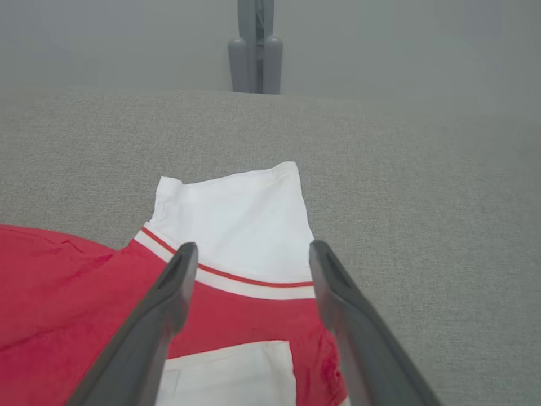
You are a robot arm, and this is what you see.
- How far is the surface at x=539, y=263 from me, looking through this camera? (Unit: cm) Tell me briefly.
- The camera is 24.5 cm from the surface at x=539, y=263.
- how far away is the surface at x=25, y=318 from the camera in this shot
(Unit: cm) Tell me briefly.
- Looks like 18.0 cm.
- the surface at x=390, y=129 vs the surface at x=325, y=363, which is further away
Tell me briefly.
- I'd go with the surface at x=390, y=129.
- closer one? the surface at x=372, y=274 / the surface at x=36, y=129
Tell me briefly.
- The surface at x=372, y=274, I think.
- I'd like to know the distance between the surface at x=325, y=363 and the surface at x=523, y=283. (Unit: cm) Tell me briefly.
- It's about 18.7 cm.
